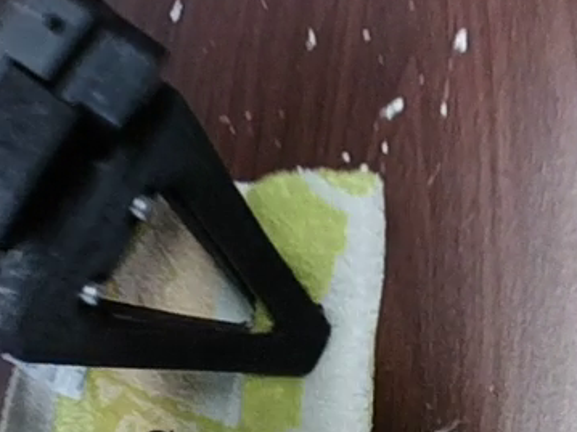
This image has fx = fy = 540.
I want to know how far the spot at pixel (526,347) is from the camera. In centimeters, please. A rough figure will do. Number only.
14

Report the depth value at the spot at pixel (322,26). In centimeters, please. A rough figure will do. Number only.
19

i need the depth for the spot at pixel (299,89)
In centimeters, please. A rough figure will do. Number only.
18

